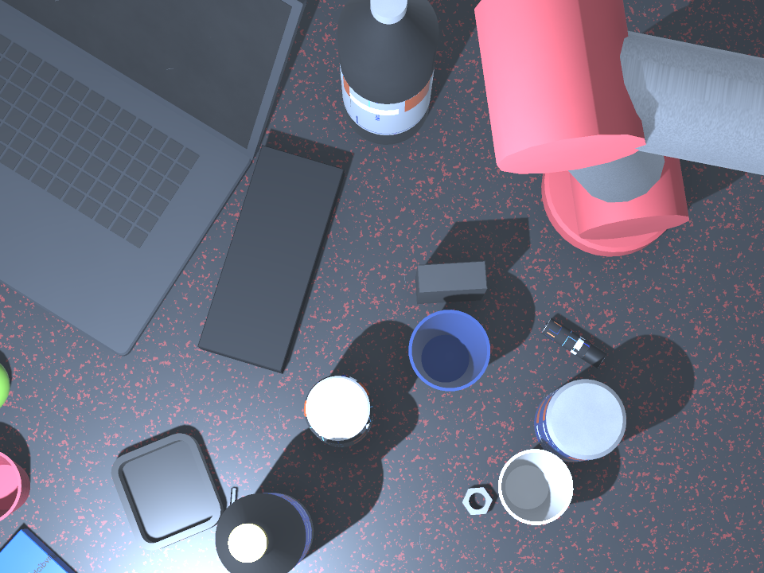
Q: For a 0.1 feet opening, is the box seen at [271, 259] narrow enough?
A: no
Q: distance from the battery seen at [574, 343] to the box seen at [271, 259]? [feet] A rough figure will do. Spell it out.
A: one foot
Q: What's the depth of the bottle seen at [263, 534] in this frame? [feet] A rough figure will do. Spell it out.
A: four feet
